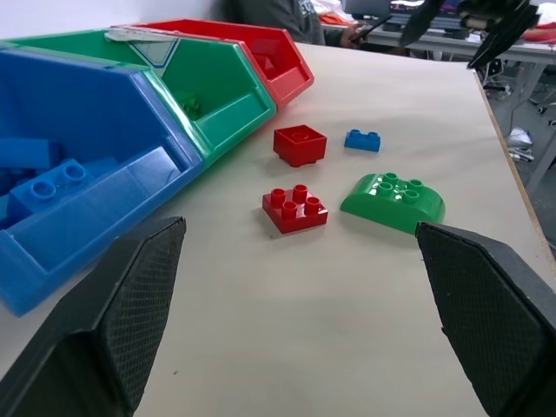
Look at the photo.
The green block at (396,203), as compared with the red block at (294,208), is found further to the right in the image.
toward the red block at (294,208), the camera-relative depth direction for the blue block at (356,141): closer
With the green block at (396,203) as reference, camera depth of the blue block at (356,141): farther.
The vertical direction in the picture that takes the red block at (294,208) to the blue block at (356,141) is up.
